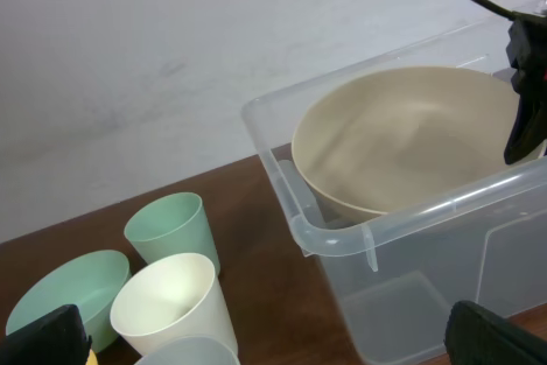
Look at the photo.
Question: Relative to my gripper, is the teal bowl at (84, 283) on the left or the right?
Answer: Left.

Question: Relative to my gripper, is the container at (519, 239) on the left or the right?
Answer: Right.

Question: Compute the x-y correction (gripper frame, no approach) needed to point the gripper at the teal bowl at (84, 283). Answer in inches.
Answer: Left by 8.1in, down by 8.0in.

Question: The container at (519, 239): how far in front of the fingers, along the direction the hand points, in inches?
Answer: 4.5in.

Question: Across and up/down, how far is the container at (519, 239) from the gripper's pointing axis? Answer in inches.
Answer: Right by 5.8in, down by 2.0in.

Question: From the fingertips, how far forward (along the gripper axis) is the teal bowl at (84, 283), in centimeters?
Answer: 25.5cm.

